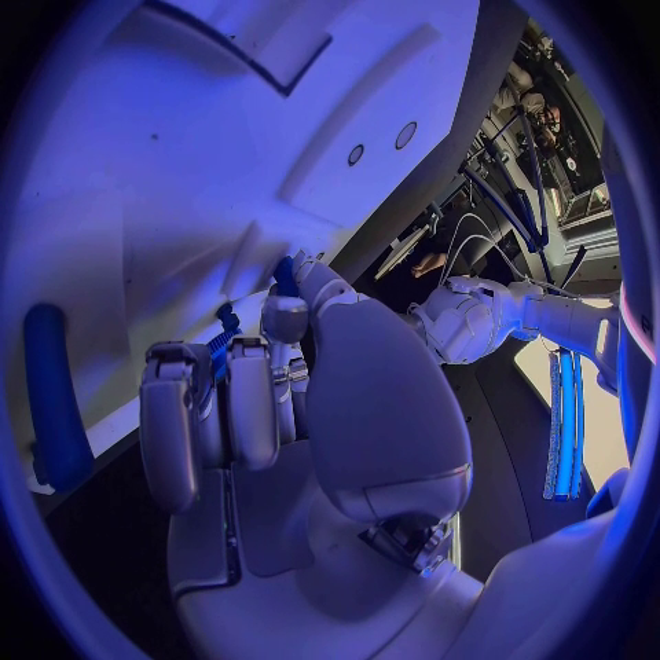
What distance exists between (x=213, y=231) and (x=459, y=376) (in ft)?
9.818

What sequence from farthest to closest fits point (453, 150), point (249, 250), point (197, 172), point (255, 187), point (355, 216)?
point (453, 150) > point (355, 216) > point (249, 250) > point (255, 187) > point (197, 172)

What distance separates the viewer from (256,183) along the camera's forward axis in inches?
2.88

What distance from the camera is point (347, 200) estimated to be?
131 millimetres

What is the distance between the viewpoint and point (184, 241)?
0.065 metres

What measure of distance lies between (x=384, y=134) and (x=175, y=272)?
13.4cm

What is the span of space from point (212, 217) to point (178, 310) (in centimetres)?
5.2

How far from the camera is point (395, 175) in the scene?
15.1cm

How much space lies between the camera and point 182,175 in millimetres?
46

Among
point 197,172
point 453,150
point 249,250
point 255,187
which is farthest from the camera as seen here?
point 453,150

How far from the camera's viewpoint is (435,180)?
303 mm

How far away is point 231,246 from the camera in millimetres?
90

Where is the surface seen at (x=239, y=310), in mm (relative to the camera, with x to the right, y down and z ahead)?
(-76, -14, 156)

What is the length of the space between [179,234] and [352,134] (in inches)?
3.59

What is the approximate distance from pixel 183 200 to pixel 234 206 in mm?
25

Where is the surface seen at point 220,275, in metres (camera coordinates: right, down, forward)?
(-0.064, -0.026, 0.102)

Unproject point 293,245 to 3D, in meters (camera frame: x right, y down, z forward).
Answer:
(-0.023, -0.050, 0.131)

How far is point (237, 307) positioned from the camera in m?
0.148

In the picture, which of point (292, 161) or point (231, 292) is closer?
point (292, 161)

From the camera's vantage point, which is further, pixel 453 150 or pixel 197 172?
pixel 453 150

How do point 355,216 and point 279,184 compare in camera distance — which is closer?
point 279,184

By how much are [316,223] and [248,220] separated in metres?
0.063

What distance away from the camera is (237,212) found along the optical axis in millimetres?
77
